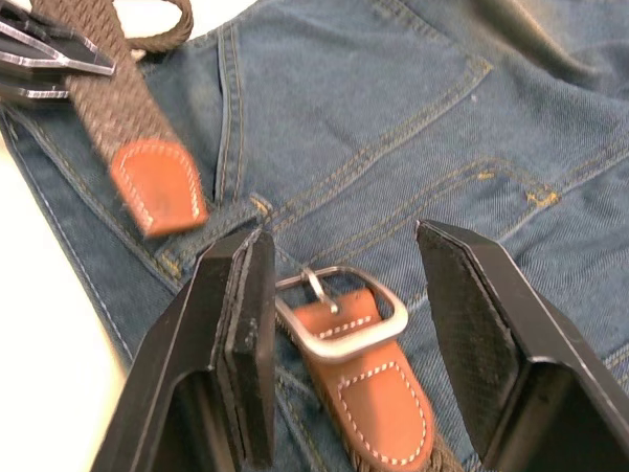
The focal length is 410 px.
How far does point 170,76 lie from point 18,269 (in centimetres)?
12.8

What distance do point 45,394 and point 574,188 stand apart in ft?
0.776

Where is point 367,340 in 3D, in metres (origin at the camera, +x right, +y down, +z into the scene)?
(0.016, 0.031, 0.125)

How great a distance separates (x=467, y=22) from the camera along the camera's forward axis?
11.18 inches

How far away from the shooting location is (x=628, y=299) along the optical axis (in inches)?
6.64

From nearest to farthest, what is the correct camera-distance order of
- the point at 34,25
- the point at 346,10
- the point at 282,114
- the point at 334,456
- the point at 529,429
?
the point at 529,429, the point at 334,456, the point at 34,25, the point at 282,114, the point at 346,10

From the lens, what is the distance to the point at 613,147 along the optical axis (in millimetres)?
219

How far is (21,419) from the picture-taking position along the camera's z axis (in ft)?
0.408

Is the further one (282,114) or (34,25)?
(282,114)

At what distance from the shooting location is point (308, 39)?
0.859 feet

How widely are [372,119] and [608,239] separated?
125 millimetres

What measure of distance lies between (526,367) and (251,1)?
304 mm

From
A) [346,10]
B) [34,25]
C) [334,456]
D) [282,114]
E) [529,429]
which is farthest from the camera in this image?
[346,10]

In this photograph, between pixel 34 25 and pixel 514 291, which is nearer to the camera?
pixel 514 291

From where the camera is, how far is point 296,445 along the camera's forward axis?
4.57 inches

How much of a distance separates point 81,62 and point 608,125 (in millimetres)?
266

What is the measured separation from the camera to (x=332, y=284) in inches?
6.12

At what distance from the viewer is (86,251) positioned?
0.158m

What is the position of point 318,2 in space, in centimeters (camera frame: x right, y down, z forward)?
(0.3, -16.7, 29.0)

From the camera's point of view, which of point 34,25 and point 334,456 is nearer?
point 334,456

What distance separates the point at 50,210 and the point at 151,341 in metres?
0.138

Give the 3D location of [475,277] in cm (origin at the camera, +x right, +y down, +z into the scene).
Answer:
(2.7, 0.7, 6.9)

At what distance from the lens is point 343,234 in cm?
17.3
